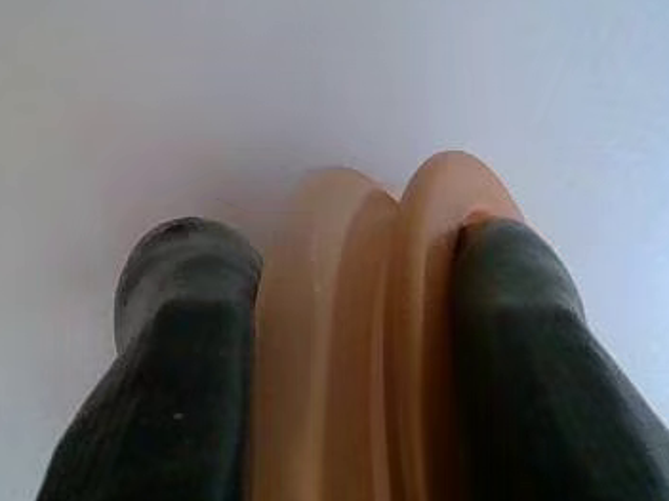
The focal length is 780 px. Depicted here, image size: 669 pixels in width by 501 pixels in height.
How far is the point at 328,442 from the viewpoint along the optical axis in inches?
2.70

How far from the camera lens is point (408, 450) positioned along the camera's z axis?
6.7 cm

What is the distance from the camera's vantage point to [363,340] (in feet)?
0.249

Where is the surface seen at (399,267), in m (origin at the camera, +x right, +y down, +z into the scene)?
(0.007, 0.002, 0.081)

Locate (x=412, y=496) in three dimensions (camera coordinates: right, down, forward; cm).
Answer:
(0.6, 2.1, 6.5)

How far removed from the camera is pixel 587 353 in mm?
66

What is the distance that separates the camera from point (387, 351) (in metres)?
0.074

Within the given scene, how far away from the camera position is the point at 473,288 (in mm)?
76

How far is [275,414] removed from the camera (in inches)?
2.77

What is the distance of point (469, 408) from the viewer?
0.068 m

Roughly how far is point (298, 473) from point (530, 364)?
2.2 centimetres

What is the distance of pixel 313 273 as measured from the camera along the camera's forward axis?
0.267ft

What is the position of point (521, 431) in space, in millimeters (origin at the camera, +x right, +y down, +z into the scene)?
(15, 14, 62)
